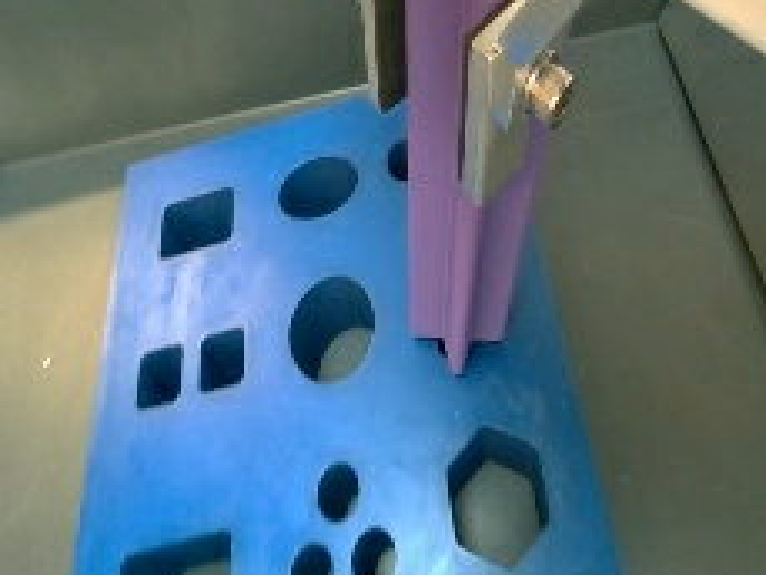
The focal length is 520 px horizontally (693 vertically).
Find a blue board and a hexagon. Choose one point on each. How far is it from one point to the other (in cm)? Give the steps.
Blue board: at (255, 269), depth ≈ 27.8 cm
Hexagon: at (496, 499), depth ≈ 26.0 cm
Gap across the image ≈ 15.2 cm
Depth gap = 27.8 - 26.0 = 1.8 cm
Distance = √(gap across the image² + depth gap²) = √(15.2² + 1.8²) = 15.3 cm
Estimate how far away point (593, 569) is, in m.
0.202
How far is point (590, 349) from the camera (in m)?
0.288
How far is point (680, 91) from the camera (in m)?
0.350
